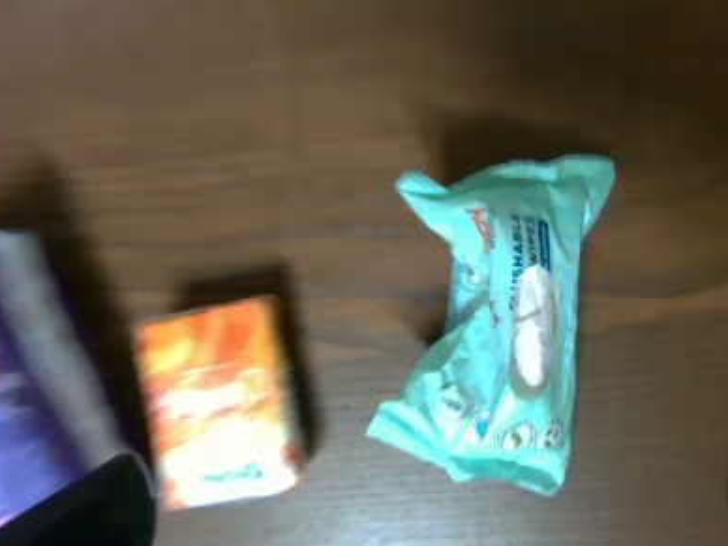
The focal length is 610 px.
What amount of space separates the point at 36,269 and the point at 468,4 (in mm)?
206

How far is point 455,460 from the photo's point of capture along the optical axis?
0.699 feet

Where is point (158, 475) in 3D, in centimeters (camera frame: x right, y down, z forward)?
(-8.7, 8.7, 26.9)

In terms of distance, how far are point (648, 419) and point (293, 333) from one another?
14.8cm

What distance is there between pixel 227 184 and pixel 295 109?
4.3cm

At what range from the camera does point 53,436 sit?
0.227 m

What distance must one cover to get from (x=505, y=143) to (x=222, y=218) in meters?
0.122

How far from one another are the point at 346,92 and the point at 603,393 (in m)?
0.161

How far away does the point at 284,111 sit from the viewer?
0.259 meters

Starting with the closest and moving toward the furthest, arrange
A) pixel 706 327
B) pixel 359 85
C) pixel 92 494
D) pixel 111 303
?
1. pixel 92 494
2. pixel 706 327
3. pixel 359 85
4. pixel 111 303

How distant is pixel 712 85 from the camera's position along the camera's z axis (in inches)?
8.85

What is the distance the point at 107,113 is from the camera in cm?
27.5

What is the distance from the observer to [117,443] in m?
0.258

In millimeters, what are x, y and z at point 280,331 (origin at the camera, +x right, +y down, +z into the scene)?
(-34, 24, 260)

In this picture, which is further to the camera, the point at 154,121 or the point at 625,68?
the point at 154,121

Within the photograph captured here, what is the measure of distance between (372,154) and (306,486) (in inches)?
5.56

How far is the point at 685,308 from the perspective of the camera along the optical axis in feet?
0.745

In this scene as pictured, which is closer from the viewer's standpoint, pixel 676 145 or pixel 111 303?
pixel 676 145

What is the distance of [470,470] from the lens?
21.4 cm

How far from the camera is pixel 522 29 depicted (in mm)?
240

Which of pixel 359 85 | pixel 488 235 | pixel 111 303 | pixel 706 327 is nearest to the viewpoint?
pixel 488 235

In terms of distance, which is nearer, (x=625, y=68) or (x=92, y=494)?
(x=92, y=494)

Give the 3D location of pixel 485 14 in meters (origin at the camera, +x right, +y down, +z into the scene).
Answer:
(0.050, -0.105, 0.243)
